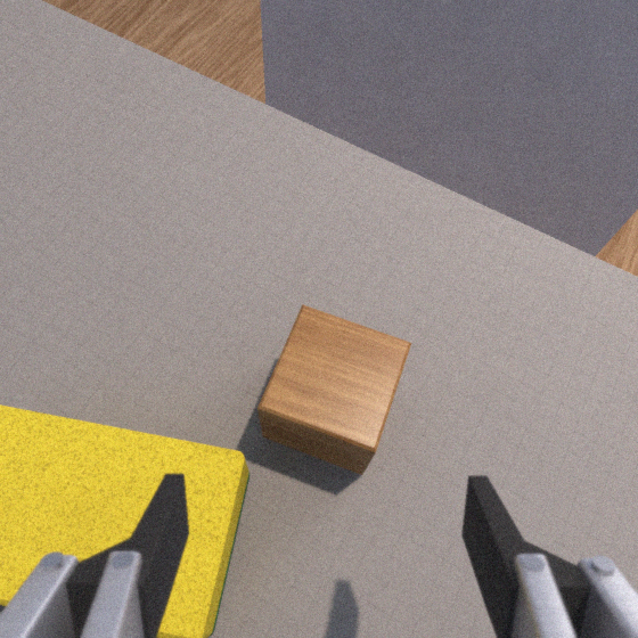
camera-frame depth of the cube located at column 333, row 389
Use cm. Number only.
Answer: 23.6
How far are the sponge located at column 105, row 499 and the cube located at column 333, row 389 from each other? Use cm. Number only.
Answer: 9.9
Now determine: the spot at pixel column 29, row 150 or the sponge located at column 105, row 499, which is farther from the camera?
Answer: spot at pixel column 29, row 150
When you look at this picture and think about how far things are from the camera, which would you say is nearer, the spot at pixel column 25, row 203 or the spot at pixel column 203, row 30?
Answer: spot at pixel column 25, row 203
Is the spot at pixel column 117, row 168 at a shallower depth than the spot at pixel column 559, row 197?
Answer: Yes.
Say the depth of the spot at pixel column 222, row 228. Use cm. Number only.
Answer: 32.7
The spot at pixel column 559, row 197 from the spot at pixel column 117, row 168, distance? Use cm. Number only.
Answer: 62.4
